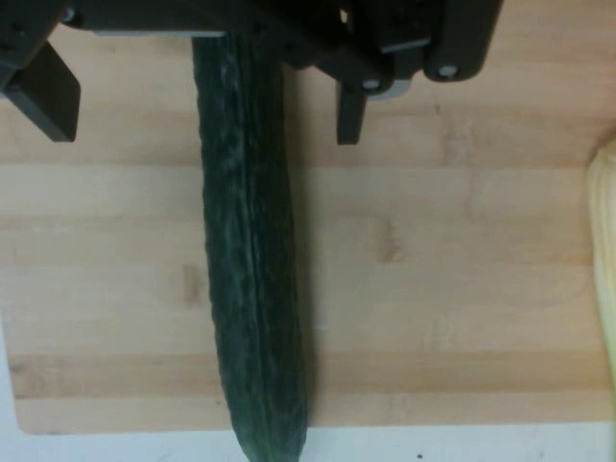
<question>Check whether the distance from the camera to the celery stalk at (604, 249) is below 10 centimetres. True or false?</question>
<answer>False</answer>
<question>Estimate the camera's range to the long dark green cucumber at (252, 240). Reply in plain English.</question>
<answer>The image puts the long dark green cucumber at (252, 240) at a depth of 22.9 centimetres.</answer>
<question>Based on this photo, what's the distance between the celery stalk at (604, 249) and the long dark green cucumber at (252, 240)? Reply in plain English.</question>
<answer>The vector from the celery stalk at (604, 249) to the long dark green cucumber at (252, 240) has a length of 16.9 centimetres.</answer>
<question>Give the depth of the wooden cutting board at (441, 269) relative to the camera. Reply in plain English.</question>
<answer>The wooden cutting board at (441, 269) has a depth from the camera of 28.4 centimetres.</answer>
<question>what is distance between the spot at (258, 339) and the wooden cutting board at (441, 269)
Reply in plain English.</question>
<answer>The vector from the spot at (258, 339) to the wooden cutting board at (441, 269) has a length of 10.0 centimetres.</answer>
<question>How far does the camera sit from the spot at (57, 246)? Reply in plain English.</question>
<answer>The distance between the lens and the spot at (57, 246) is 27.3 centimetres.</answer>
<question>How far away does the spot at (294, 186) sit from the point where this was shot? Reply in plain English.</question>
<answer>Looking through the camera, the spot at (294, 186) is about 27.0 centimetres away.</answer>
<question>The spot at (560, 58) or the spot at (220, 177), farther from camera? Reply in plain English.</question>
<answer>From the camera's viewpoint, the farther of the spot at (560, 58) and the spot at (220, 177) is the spot at (560, 58).</answer>
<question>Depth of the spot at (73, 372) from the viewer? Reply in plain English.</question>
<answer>The image puts the spot at (73, 372) at a depth of 28.9 centimetres.</answer>
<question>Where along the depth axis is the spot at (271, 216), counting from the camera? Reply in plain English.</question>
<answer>The z-distance from the camera to the spot at (271, 216) is 23.3 centimetres.</answer>
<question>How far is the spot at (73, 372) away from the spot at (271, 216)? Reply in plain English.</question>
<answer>The segment joining the spot at (73, 372) and the spot at (271, 216) has a length of 13.8 centimetres.</answer>
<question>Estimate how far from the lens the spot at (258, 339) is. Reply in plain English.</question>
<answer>The depth of the spot at (258, 339) is 23.8 centimetres.</answer>
